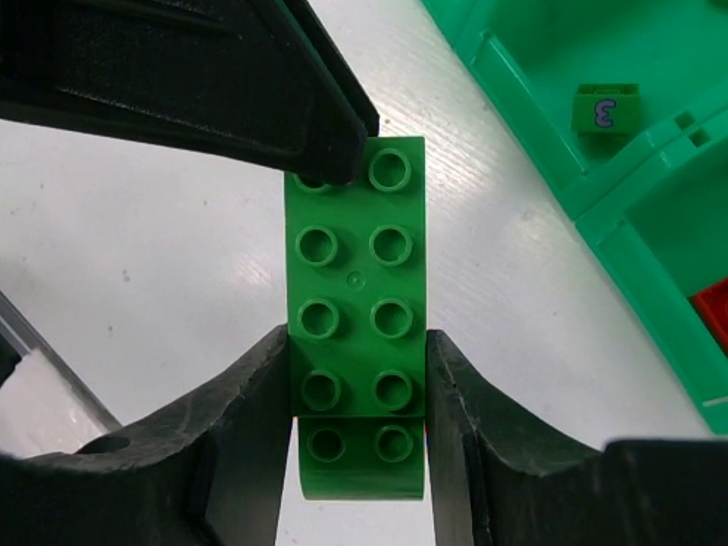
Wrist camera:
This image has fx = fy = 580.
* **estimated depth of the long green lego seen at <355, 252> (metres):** 0.123
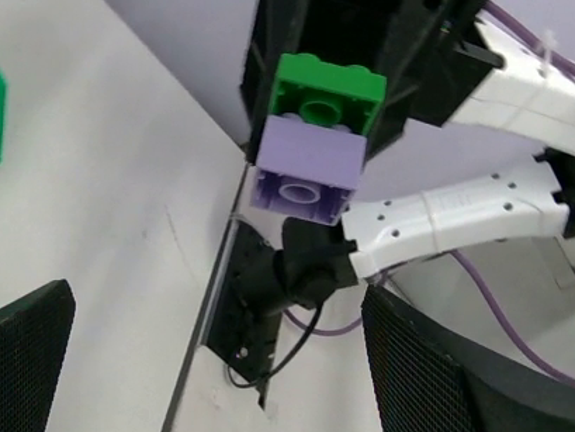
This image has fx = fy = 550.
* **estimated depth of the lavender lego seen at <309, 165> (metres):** 0.169
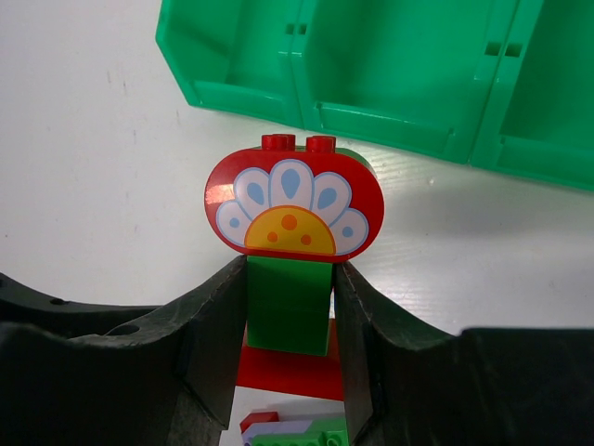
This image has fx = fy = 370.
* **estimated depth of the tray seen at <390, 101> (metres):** 0.277
